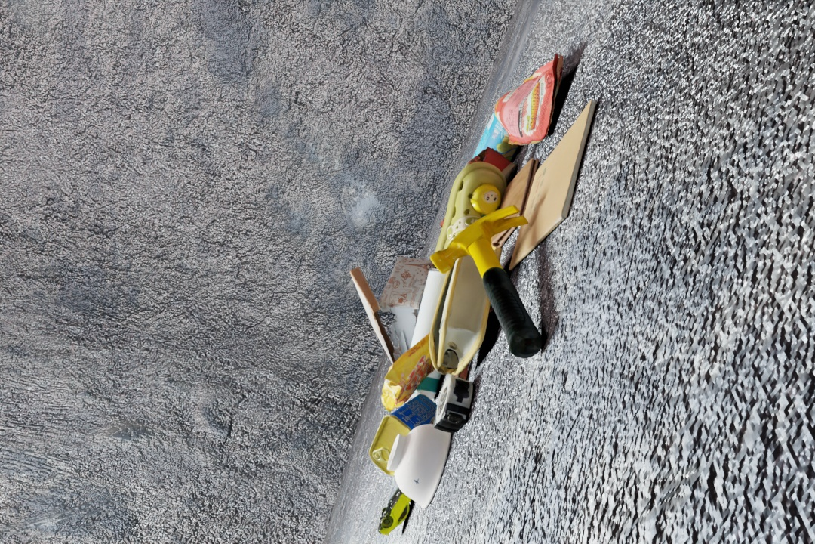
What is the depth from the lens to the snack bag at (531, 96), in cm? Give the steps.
Edge pixels: (494, 112), (562, 60)
Physical size parallel to the image plane ≈ 13.0 cm
Apparent size = √((562 - 494)² + (112 - 60)²) = 86 px
Focal length ≈ 690 px
Distance from the camera = focal length × physical size / apparent size = 690 × 13.0 / 86 = 104.3 cm
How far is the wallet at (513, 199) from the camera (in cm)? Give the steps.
Edge pixels: (528, 160), (499, 250)
Physical size parallel to the image plane ≈ 13.9 cm
Apparent size = √((528 - 499)² + (250 - 160)²) = 95 px
Distance from the camera = focal length × physical size / apparent size = 690 × 13.9 / 95 = 101.0 cm
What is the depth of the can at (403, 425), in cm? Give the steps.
Edge pixels: (426, 396), (374, 464)
Physical size parallel to the image plane ≈ 12.9 cm
Apparent size = √((426 - 374)² + (464 - 396)²) = 86 px
Distance from the camera = focal length × physical size / apparent size = 690 × 12.9 / 86 = 103.5 cm
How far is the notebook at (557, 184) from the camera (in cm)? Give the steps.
Edge pixels: (595, 101), (509, 268)
Physical size parallel to the image plane ≈ 22.4 cm
Apparent size = √((595 - 509)² + (268 - 101)²) = 188 px
Distance from the camera = focal length × physical size / apparent size = 690 × 22.4 / 188 = 82.2 cm
